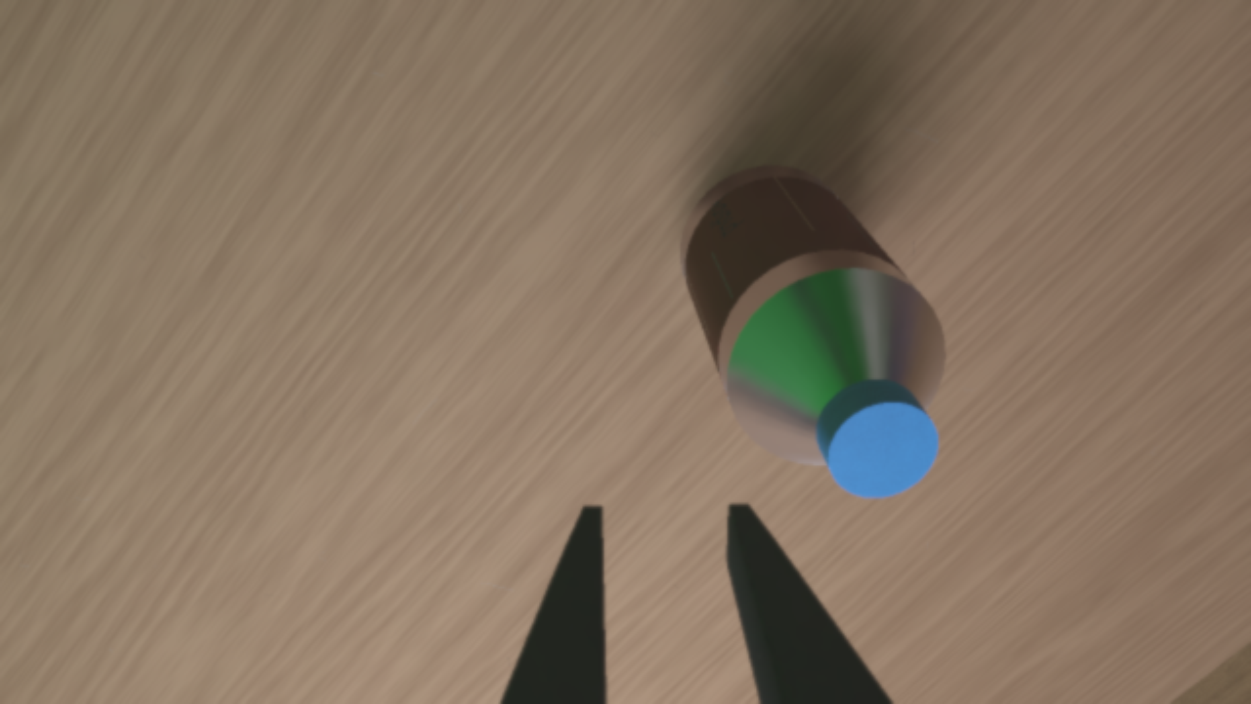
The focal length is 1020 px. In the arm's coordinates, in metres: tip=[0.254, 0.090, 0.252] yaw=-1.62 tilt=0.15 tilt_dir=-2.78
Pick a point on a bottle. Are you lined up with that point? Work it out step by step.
Bottle: at (814, 329)
Spot straight below the gripper: (580, 118)
Gap right in the image ≈ 0.061 m
Gap up in the image ≈ -0.032 m
Image right, in the arm's axes = (cos(yaw), sin(yaw)) = (cos(-1.62), sin(-1.62)) = (-0.049, -0.999)
Image up, in the arm's axes = (-sin(yaw), cos(yaw)) = (0.999, -0.049)
Move = gap right × image right + gap up × image up = 0.061 × (-0.049, -0.999) + (-0.032) × (0.999, -0.049) = (-0.035, -0.059) m
Target = tip + move = (0.254, 0.090) + (-0.035, -0.059) = (0.219, 0.031) m
Distance to move = √((-0.035)² + (-0.059)²) = 0.069 m
Lined up (within 0.02 m)? 0.069 ≥ 0.02, so no
